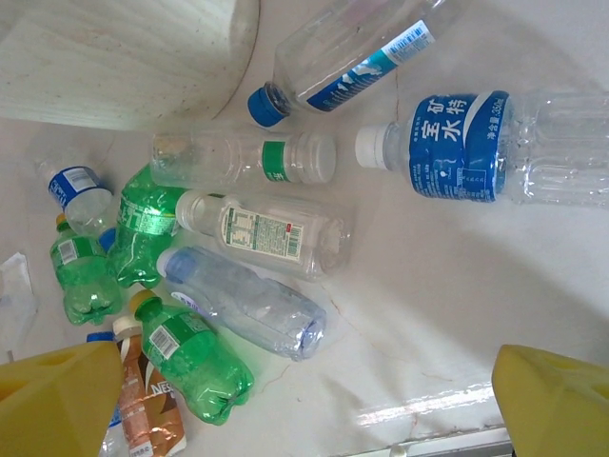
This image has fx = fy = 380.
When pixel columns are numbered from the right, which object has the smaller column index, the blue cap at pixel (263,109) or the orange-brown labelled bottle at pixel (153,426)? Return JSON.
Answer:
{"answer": "the blue cap"}
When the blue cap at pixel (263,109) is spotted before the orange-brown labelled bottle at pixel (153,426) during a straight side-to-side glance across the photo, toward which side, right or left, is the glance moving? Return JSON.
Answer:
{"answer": "left"}
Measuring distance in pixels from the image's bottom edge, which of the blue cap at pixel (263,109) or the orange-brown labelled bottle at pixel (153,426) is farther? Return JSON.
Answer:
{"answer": "the blue cap"}
